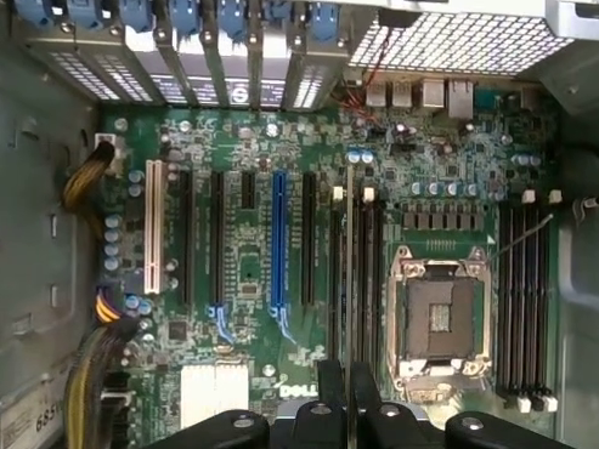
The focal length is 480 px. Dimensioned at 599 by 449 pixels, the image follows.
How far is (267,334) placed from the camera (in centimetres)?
32.7

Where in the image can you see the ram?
(348, 261)

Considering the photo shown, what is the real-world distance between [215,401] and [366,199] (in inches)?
6.54

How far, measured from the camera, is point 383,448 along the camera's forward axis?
3.55 inches

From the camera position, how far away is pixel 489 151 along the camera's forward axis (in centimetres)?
34.3

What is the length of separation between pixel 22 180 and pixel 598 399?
36.1 cm

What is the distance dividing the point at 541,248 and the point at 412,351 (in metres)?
0.120

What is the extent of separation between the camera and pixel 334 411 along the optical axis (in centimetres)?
10.8

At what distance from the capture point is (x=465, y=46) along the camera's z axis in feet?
0.833

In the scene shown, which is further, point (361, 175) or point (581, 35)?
point (361, 175)

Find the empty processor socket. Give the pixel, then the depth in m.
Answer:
(439, 318), 0.337 m

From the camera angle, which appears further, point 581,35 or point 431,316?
point 431,316

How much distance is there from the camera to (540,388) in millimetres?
337

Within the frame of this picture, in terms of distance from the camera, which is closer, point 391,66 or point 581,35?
point 581,35

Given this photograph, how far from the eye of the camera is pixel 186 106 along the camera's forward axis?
12.59 inches

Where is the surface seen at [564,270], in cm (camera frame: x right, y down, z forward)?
(19.4, 3.3, 34.4)

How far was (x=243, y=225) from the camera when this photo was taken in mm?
326

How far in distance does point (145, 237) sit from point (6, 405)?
0.125 m

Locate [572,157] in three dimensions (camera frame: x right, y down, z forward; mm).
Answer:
(193, -48, 332)
